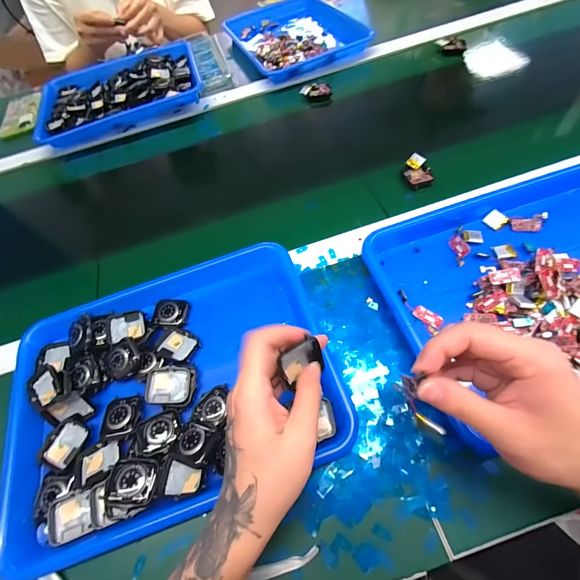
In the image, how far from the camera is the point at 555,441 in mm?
171

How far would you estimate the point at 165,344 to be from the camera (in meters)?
0.352

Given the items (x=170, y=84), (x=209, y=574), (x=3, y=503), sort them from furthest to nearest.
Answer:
(x=170, y=84)
(x=3, y=503)
(x=209, y=574)

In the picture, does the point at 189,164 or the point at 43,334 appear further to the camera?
the point at 189,164

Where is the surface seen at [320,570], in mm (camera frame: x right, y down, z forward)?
(25, 233, 255)

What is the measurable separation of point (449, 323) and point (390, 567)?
0.227 meters

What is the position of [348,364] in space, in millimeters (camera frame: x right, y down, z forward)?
(62, 79, 328)

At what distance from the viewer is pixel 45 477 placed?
0.993 ft

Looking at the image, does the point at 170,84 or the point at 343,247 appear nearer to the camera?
the point at 343,247

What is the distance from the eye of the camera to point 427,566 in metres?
0.248

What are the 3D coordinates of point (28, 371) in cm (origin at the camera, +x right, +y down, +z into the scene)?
(-29.5, 9.2, 34.6)

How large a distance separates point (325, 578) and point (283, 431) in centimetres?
15.1

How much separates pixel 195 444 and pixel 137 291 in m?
0.198

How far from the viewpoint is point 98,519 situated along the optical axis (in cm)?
27.3

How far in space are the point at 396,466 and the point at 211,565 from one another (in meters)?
0.173

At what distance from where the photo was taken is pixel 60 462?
30.3cm

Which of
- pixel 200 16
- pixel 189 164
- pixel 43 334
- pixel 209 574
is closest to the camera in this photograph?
pixel 209 574

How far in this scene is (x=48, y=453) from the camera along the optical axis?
0.305 meters

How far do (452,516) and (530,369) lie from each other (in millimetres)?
167

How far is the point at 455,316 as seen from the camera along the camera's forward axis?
334 mm

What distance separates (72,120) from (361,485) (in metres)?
0.756

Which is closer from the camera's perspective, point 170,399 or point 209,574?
point 209,574

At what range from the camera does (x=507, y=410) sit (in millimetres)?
182
